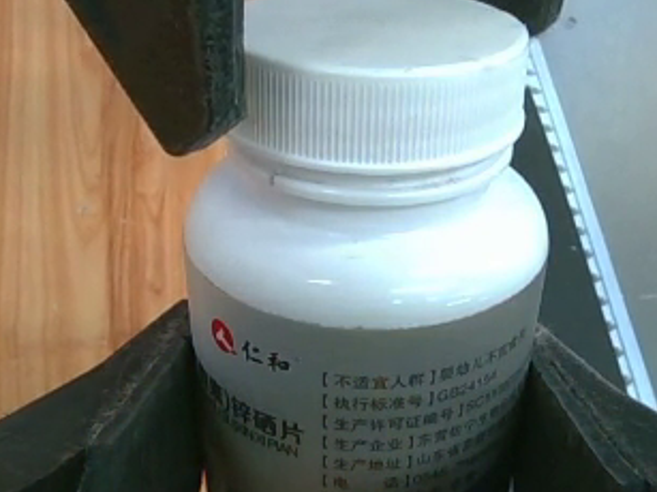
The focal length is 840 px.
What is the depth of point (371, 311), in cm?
9.4
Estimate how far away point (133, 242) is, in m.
0.285
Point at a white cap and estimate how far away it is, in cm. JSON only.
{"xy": [375, 80], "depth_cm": 8.7}
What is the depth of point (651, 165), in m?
0.383
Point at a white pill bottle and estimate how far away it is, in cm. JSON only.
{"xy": [369, 234], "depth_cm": 9.5}
